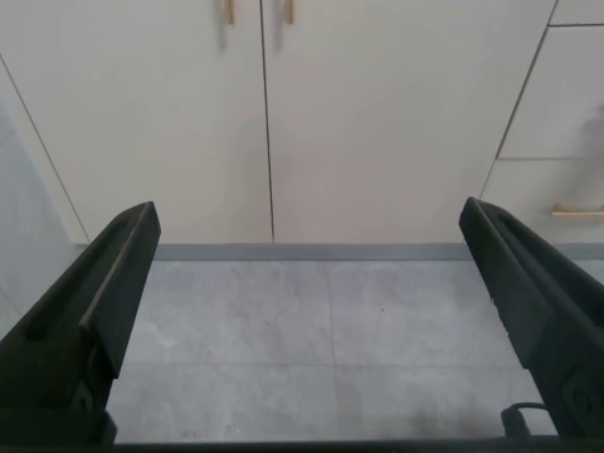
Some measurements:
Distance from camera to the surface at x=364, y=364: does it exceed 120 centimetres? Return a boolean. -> false
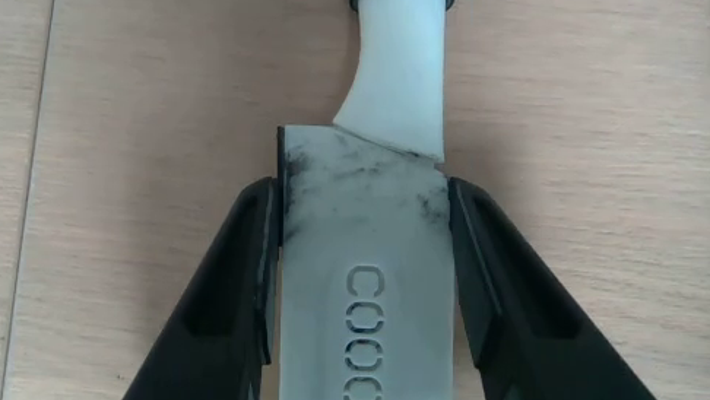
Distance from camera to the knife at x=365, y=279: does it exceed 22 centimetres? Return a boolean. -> false
